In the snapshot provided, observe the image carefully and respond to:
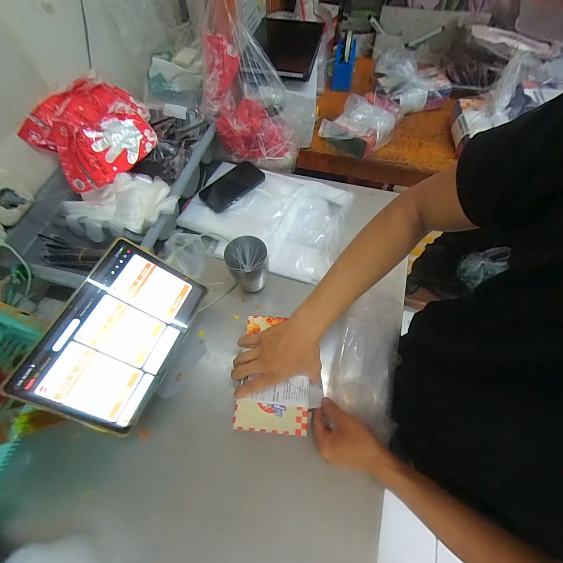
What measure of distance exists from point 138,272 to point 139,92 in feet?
1.814

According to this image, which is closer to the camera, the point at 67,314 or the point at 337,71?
the point at 67,314

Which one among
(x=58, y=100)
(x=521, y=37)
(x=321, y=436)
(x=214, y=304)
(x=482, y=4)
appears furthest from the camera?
(x=482, y=4)

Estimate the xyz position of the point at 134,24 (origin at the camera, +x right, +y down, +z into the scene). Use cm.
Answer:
(-35.4, -62.3, 70.1)

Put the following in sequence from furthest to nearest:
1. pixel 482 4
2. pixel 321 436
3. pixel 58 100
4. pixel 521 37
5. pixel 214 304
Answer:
pixel 482 4 > pixel 521 37 > pixel 58 100 > pixel 214 304 > pixel 321 436

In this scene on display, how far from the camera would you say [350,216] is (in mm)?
643

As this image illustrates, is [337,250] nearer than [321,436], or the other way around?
[321,436]

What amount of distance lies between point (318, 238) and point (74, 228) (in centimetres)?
51.4

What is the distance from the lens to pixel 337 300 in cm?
40.7

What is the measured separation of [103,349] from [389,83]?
3.148 feet

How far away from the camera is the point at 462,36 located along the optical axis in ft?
2.753

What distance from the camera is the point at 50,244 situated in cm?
60.7

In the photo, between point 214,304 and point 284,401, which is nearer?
point 284,401

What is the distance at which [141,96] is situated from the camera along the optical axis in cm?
74.3

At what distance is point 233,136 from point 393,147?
0.428m

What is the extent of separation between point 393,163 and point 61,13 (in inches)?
31.73

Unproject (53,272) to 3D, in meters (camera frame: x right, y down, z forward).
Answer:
(-0.398, -0.015, 0.506)

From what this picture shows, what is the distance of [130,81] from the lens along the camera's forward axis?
0.724 meters

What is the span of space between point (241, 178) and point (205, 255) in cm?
25.3

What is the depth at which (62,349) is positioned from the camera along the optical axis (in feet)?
1.327

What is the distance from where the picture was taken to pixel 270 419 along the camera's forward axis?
423 millimetres

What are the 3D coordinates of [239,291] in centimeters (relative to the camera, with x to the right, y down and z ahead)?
(-8.4, 2.1, 58.0)

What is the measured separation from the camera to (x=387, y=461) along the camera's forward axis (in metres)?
0.363
